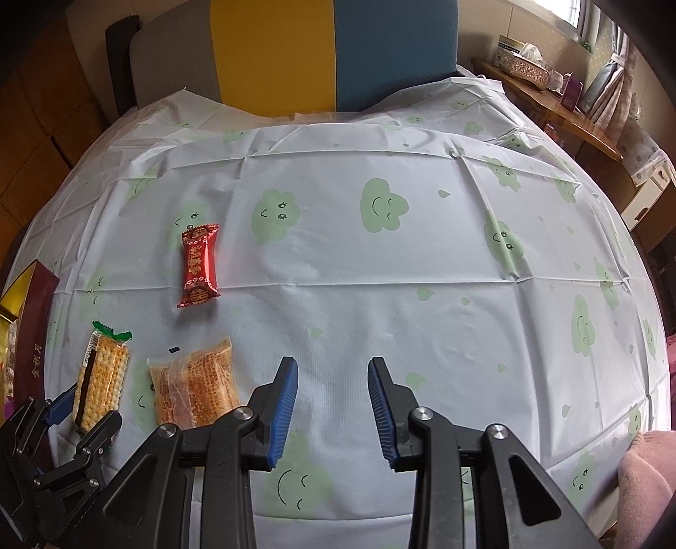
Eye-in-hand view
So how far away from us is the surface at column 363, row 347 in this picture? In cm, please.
~17.2cm

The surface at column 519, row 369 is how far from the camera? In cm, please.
~15.6cm

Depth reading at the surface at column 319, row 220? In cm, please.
~22.0cm

